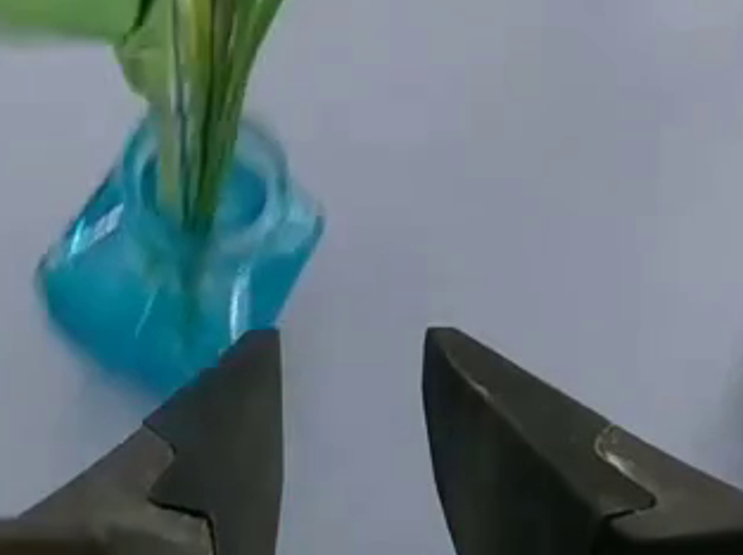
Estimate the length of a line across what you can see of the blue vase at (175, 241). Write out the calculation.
Physical span ≈ 6.3 cm
Opposite edges: (100, 187), (276, 315)
Span in the image = √((276 - 100)² + (315 - 187)²) = 218 px
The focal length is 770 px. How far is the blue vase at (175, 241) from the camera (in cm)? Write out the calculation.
Depth = focal length · physical span / span in the image = 770 · 6.3 / 218 = 22.3 cm
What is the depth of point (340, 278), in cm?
33.9
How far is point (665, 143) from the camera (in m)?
0.426
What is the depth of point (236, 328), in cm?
21.6
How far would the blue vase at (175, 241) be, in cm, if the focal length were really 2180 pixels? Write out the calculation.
Depth = focal length · physical span / span in the image = 2180 · 6.3 / 218 = 63.0 cm
